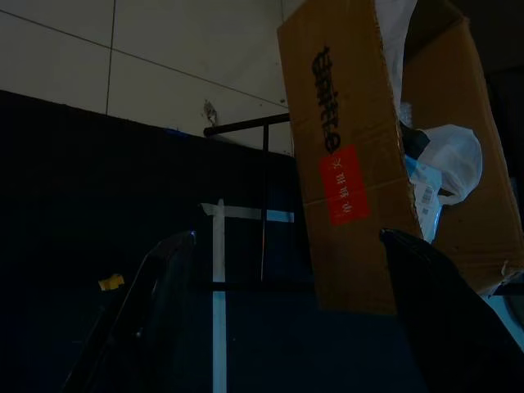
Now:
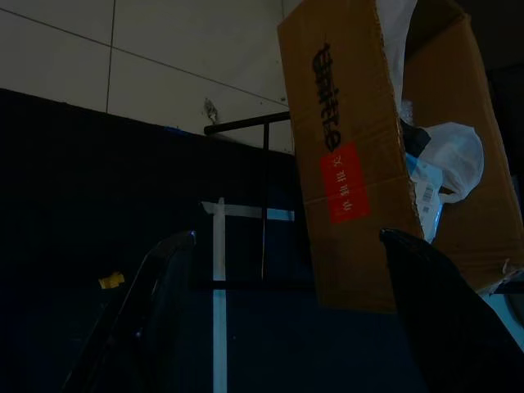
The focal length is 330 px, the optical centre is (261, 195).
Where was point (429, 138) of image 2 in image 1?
[428, 140]
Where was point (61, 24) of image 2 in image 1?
[61, 26]
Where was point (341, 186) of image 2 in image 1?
[340, 188]
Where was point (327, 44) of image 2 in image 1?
[326, 47]
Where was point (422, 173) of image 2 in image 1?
[422, 175]
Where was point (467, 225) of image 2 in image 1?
[466, 227]
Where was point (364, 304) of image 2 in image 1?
[364, 306]
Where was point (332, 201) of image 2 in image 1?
[331, 202]
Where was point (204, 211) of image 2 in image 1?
[203, 213]
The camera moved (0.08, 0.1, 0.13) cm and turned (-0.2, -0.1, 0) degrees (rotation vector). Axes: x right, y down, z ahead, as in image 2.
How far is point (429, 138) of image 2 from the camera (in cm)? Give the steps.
In image 1: (428, 140)
Lens distortion: small
Corrected for the turn = (428, 140) rotated by (0.2, 0.1, 0) degrees = (429, 139)
Disparity in y = 139 - 138 = 1 px, too small to triangulate
Depth ≈ 51.0 cm
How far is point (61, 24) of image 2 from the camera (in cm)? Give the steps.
In image 1: (61, 26)
Lens distortion: small
Corrected for the turn = (61, 26) rotated by (0.2, 0.1, 0) degrees = (61, 25)
Disparity in y = 25 - 24 = 1 px, too small to triangulate
Depth ≈ 76.9 cm
